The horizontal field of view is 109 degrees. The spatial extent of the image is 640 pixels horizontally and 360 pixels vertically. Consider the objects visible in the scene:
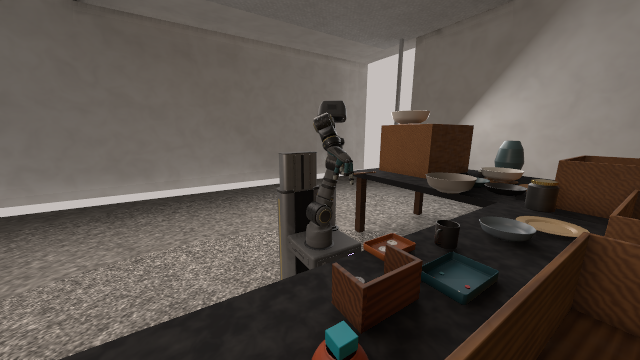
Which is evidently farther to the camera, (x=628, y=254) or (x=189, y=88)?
(x=189, y=88)

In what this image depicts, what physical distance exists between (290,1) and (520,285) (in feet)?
15.347

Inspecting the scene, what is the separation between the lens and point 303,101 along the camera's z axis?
641.4 cm

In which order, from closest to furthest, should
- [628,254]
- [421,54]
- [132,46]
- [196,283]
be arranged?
1. [628,254]
2. [196,283]
3. [132,46]
4. [421,54]

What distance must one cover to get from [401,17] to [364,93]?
3.173m

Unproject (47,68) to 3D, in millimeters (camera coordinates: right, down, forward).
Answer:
(-4537, -1857, 3837)

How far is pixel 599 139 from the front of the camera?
10.515 ft

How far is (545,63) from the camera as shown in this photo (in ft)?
11.734

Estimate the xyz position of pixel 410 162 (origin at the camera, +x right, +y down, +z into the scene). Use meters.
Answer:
(0.983, -0.190, 2.503)

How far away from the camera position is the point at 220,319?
58.0cm

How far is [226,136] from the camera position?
550.1cm

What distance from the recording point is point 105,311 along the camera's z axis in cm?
162.8

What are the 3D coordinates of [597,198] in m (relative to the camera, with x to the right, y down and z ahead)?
(1.559, 0.104, 1.295)

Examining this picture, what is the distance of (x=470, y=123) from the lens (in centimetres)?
455.7

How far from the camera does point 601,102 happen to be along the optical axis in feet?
10.354

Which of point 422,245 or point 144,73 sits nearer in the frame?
point 422,245

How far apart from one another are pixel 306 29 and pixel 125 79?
3.687m

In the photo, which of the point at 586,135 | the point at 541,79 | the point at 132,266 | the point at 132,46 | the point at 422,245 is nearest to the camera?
the point at 422,245

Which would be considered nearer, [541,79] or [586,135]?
[586,135]

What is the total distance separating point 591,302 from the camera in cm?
57.2

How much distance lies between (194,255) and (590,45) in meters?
5.736

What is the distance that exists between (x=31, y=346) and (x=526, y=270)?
256.8 cm

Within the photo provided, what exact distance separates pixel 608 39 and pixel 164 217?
21.662 feet
